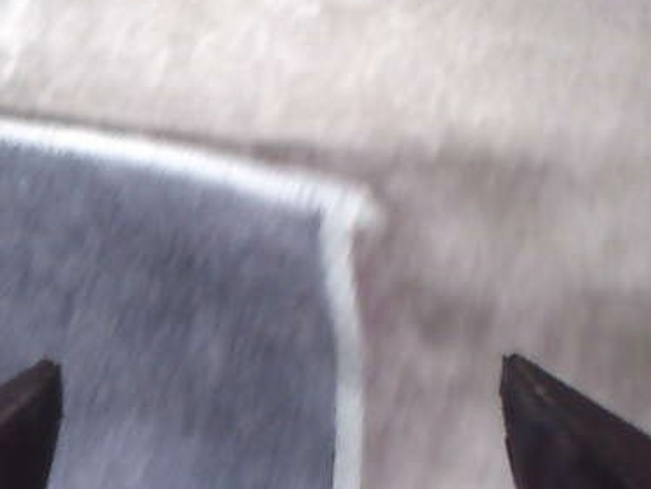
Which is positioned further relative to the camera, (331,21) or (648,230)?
(331,21)

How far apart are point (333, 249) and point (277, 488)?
51 millimetres

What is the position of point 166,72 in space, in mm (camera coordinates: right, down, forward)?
(-41, -44, 199)

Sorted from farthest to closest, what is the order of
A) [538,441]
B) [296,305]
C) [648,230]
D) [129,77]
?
[129,77], [296,305], [648,230], [538,441]

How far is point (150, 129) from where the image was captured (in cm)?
19.7

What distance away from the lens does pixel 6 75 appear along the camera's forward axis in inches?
8.78

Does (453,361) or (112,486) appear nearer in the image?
(453,361)

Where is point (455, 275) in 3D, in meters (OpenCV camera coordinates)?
(0.026, 0.006, 0.160)

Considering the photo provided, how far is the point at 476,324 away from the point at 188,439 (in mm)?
70

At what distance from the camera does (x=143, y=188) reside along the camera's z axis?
0.195 metres

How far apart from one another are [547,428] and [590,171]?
0.062 m

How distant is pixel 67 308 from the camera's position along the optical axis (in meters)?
0.199

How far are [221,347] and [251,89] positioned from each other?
61 millimetres

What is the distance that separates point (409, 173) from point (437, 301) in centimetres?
2.8

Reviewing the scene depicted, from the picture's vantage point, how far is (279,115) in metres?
0.183

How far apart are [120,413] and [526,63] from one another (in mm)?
120

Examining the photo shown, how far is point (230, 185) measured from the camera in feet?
0.606

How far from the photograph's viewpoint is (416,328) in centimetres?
16.1

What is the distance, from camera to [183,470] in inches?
6.99

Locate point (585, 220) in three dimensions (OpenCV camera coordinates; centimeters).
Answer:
(4.9, -0.5, 15.1)

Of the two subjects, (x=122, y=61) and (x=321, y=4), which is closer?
(x=321, y=4)

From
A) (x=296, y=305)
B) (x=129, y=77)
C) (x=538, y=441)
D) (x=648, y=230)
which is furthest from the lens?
(x=129, y=77)

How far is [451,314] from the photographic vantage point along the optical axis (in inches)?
6.25
